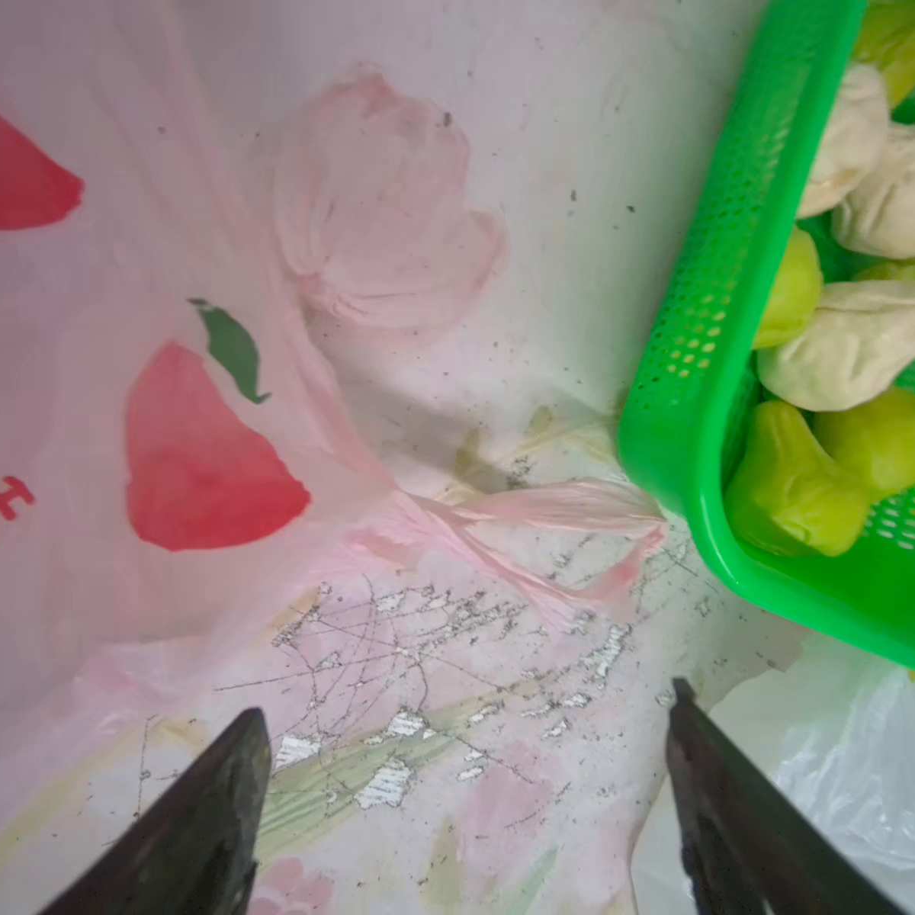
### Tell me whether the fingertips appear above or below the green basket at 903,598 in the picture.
In the picture, the fingertips are below the green basket at 903,598.

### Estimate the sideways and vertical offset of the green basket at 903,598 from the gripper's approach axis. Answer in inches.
To center the green basket at 903,598 on the tool axis, the gripper moves 10.5 inches to the right and 5.2 inches down.

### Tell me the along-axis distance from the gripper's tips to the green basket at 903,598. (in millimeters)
Roughly 178 millimeters.

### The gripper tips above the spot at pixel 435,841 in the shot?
Yes.

